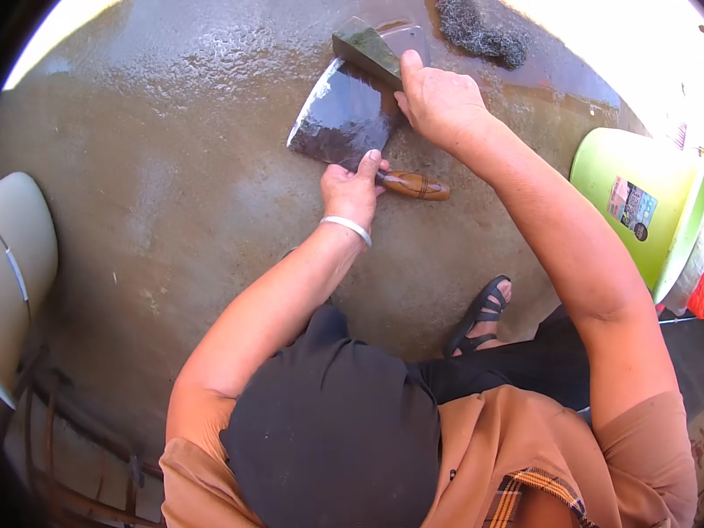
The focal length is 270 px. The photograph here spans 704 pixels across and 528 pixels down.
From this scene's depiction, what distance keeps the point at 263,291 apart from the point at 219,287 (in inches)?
9.20

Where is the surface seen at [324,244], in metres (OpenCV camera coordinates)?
(-0.027, -0.019, 0.266)

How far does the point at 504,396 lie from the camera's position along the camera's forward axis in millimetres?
186

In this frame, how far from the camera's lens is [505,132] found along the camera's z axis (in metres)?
0.186

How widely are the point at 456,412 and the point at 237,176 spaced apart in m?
0.365

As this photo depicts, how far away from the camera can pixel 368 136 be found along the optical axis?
1.033ft

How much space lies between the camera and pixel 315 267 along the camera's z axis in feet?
0.846

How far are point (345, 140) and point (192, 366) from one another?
30.1cm

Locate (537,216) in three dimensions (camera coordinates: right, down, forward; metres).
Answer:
(0.151, -0.040, 0.180)

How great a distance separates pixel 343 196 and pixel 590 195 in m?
0.491

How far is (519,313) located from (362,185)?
611mm

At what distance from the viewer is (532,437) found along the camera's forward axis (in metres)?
0.125

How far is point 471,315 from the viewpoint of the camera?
56.5cm

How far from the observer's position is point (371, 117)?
0.305 m

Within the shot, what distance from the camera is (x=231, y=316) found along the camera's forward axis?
219 mm

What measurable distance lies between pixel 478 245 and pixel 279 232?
14.23 inches

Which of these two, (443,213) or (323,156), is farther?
(443,213)

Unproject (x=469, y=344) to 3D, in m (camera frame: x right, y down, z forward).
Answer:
(0.258, 0.180, 0.538)

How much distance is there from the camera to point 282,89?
10.94 inches
